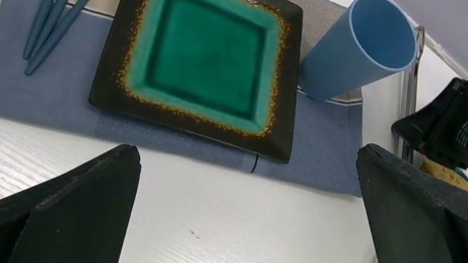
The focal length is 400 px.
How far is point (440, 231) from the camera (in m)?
0.083
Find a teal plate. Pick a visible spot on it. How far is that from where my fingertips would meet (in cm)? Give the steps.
Where the fingertips would meet: pixel (248, 153), depth: about 14.9 cm
Teal plate: pixel (201, 56), depth: about 41.7 cm
Ahead = object depth - fingertip depth = 41.7 - 14.9 = 26.8 cm
Right of the fingertips: about -5.9 cm
Down from the fingertips: about -7.3 cm
Distance = sqrt(ahead^2 + right^2 + down^2) = sqrt(26.8^2 + (-5.9)^2 + (-7.3)^2) = 28.4 cm
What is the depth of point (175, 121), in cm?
37.1
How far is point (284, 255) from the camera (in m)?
0.408
